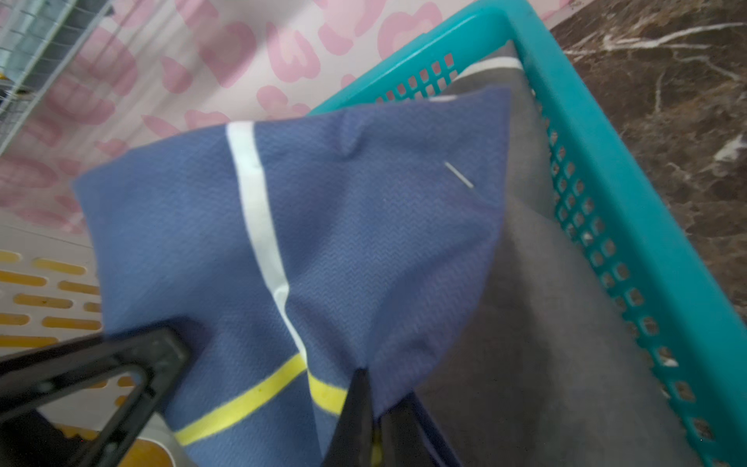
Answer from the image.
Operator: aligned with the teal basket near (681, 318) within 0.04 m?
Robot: No
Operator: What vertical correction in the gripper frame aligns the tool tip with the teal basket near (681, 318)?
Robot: Up by 24 mm
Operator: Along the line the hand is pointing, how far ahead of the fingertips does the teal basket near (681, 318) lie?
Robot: 6 mm
